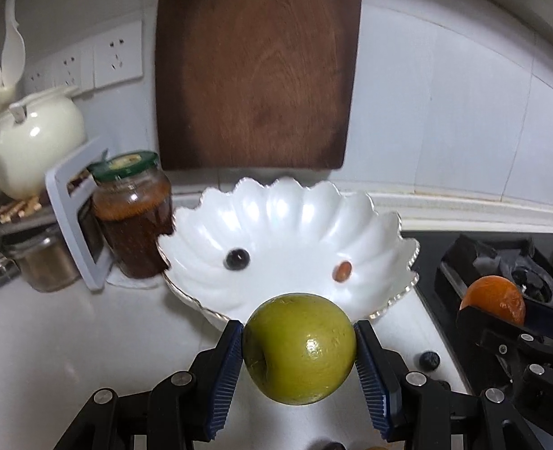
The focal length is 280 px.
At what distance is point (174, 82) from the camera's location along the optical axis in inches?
12.43

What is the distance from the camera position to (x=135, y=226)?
279 mm

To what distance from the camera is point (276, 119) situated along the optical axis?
0.35 metres

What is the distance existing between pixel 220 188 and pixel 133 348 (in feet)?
0.91

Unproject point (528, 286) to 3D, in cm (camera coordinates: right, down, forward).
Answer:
(32.0, 6.8, 23.6)

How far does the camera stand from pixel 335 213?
397 millimetres

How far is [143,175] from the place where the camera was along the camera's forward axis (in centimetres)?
27.7

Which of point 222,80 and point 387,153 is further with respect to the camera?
point 387,153

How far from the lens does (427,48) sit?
31.9 centimetres

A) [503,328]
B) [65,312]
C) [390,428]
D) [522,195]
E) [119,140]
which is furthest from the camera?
[522,195]

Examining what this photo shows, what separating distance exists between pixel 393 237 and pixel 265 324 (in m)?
0.26

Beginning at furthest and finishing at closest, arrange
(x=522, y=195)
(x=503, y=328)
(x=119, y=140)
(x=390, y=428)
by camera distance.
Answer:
(x=522, y=195)
(x=119, y=140)
(x=503, y=328)
(x=390, y=428)

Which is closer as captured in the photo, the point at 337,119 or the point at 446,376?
the point at 446,376

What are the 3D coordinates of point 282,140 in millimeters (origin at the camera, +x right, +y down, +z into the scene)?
(7, -116, 368)

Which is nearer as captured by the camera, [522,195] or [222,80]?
[222,80]

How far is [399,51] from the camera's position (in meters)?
0.33

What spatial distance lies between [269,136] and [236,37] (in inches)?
5.75

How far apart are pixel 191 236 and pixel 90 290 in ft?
0.53

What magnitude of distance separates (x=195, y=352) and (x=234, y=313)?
56mm

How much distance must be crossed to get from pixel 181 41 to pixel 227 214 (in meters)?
0.25

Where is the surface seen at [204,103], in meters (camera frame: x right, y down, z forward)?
(-0.096, -0.162, 0.336)

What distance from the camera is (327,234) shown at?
389 mm

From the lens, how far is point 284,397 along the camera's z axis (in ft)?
0.29
